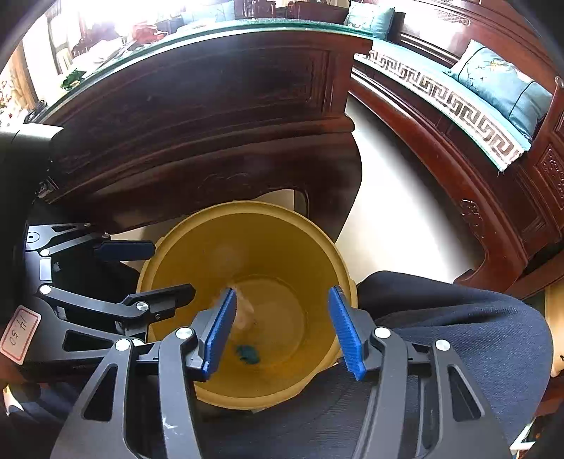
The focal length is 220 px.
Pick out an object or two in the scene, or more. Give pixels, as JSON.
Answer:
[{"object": "red-bordered white sticker", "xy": [19, 334]}]

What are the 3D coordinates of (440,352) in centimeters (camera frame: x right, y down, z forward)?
(5.8, 4.2, 5.4)

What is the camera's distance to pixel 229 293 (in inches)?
4.50

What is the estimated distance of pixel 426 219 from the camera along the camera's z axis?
2.044ft

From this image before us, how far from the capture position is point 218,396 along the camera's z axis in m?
0.191

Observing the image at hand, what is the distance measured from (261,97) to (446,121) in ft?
1.750

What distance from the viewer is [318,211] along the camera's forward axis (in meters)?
0.404

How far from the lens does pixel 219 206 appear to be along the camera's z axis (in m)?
0.318

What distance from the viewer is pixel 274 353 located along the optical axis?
1.371ft

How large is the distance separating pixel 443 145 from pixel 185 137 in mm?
628

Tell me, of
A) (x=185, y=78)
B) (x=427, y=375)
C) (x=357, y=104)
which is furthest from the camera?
(x=357, y=104)

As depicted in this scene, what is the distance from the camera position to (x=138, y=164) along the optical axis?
23.7cm

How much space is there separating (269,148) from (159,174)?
0.516 ft

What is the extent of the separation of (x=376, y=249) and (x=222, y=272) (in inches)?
16.59

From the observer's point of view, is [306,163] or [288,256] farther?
[288,256]

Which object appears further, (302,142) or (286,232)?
(286,232)

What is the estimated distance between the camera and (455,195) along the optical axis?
0.444m

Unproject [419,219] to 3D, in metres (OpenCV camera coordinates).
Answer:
(0.468, -0.060, 0.624)
